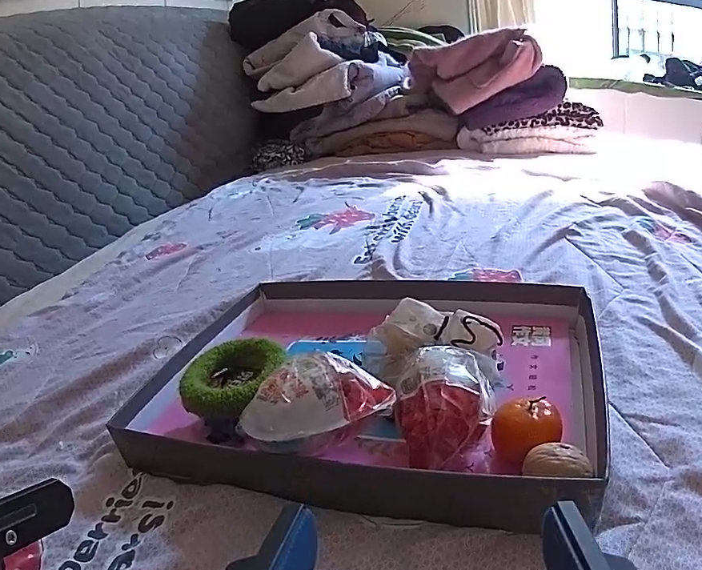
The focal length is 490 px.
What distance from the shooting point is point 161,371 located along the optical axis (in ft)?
1.137

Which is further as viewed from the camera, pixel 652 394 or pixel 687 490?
pixel 652 394

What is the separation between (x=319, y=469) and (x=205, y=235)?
589 millimetres

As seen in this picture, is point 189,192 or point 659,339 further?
point 189,192

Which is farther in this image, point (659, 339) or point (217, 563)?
point (659, 339)

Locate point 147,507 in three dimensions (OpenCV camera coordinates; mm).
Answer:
(-126, 123, 254)

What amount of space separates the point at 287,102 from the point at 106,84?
526mm

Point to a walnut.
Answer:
[556, 461]

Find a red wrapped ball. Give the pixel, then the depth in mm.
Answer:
(443, 415), 225 mm

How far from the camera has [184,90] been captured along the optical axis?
1.204 m

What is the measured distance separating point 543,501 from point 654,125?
2.838 m

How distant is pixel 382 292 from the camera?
1.417 ft

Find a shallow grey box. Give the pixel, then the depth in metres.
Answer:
[359, 479], 0.220 metres

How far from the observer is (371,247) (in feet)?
1.933

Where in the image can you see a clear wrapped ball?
(314, 399)

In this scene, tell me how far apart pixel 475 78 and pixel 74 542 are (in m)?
1.235

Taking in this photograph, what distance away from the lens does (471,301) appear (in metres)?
0.403

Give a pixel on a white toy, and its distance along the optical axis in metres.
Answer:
[447,327], 0.308 metres

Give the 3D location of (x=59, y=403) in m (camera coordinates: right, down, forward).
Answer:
(-0.262, 0.088, 0.372)

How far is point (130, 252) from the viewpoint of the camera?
2.466 feet

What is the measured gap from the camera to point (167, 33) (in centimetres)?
116.2

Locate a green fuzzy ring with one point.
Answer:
(230, 375)

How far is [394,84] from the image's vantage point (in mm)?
1392
